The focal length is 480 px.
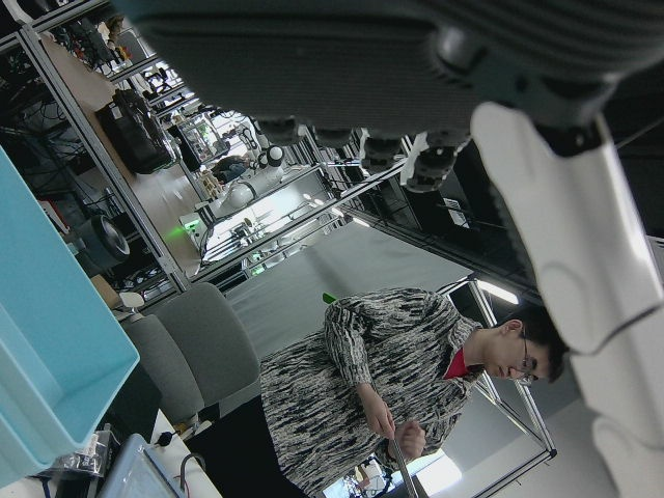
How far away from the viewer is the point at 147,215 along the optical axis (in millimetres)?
2015

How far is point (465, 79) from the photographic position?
7.7cm

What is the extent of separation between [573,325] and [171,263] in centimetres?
210.6

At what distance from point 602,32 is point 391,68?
0.03 m

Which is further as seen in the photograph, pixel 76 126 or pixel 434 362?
pixel 76 126

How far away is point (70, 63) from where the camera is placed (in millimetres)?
2074

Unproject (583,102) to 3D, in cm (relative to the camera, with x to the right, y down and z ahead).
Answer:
(3.5, -2.0, 6.7)

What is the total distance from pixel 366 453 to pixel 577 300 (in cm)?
139.5

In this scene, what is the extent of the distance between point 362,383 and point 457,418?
0.44 m

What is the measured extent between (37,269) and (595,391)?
0.64 m

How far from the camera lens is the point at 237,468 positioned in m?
1.30

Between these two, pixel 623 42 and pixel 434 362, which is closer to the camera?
pixel 623 42

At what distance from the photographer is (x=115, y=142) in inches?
81.00

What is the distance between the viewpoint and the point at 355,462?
134.5 cm

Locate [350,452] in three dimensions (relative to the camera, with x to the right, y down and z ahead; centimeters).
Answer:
(4.6, 57.0, 132.7)

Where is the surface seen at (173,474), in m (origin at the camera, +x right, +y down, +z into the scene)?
(-0.323, 0.461, 0.969)

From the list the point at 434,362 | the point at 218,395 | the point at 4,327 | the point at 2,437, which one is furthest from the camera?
the point at 218,395

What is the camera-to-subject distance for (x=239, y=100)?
90 millimetres

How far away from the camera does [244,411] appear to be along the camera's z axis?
1370 mm

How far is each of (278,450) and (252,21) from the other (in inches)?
53.59

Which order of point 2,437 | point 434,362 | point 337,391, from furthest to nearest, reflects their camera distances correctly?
1. point 434,362
2. point 337,391
3. point 2,437

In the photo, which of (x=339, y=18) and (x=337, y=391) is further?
(x=337, y=391)

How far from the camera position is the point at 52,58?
1.84 metres
